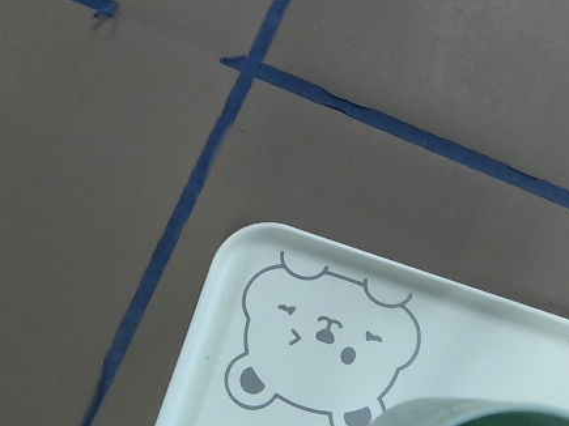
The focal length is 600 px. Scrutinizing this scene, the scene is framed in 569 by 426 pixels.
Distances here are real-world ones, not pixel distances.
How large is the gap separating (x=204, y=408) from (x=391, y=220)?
0.490 feet

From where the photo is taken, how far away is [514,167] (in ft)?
1.136

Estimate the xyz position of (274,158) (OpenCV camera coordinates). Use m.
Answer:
(-0.006, -0.032, 0.351)

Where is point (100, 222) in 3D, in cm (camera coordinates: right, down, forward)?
(-10.7, 0.6, 35.1)

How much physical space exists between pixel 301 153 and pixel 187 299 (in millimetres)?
107

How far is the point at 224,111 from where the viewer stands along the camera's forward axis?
35.5cm

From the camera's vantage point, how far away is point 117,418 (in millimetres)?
341

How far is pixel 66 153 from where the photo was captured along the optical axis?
356mm

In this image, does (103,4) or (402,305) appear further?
(103,4)

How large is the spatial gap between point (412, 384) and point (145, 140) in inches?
8.13

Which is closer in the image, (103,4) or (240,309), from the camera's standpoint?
(240,309)

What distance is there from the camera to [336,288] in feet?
1.120

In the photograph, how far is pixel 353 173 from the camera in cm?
34.9

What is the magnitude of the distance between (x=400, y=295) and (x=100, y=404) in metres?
0.180

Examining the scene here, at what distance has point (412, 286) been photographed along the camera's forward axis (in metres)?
0.340

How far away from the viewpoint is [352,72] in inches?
13.96

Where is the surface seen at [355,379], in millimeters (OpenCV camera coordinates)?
(39, 93, 337)

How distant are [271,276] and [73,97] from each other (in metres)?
0.157

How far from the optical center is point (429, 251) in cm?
34.3

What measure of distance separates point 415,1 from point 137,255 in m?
0.220
